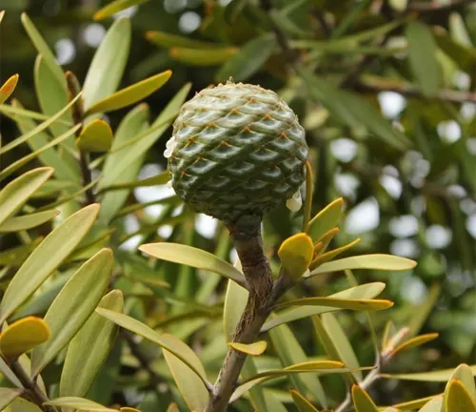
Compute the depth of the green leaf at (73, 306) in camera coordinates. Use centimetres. 54.3
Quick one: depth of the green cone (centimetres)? 51.7
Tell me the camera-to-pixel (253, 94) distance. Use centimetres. 53.5
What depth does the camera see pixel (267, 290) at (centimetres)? 53.7
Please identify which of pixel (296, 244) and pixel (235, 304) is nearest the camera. pixel (296, 244)
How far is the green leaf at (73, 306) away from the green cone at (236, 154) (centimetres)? 10.4
